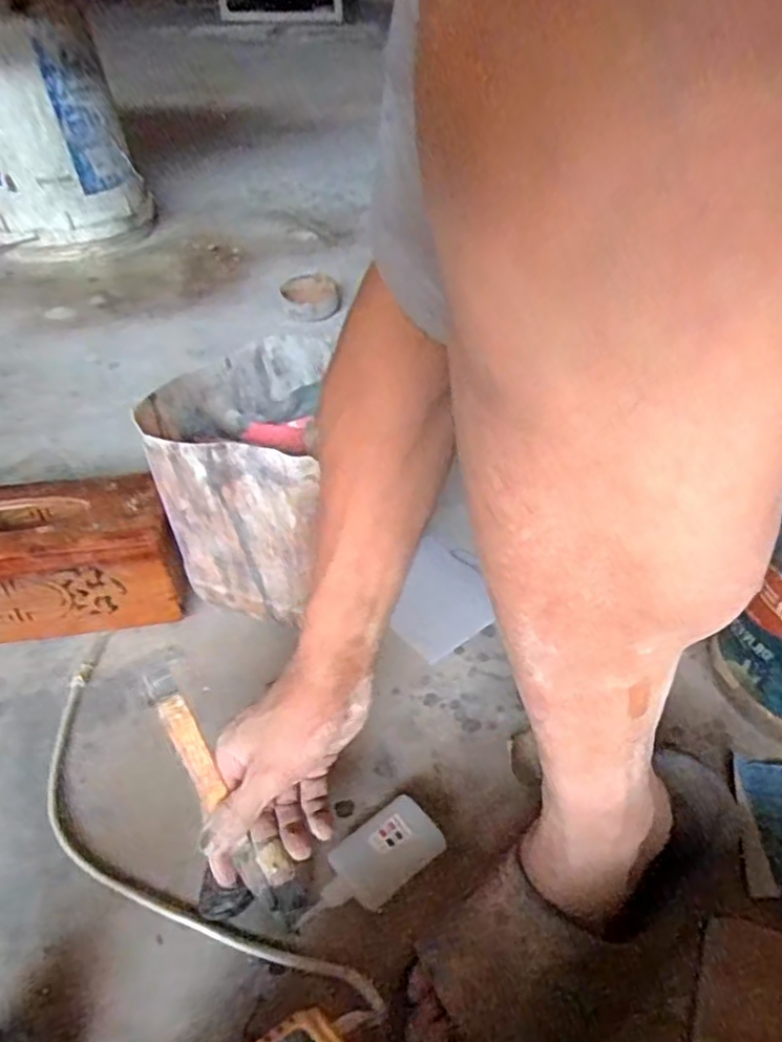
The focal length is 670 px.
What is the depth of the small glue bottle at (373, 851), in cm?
46.2
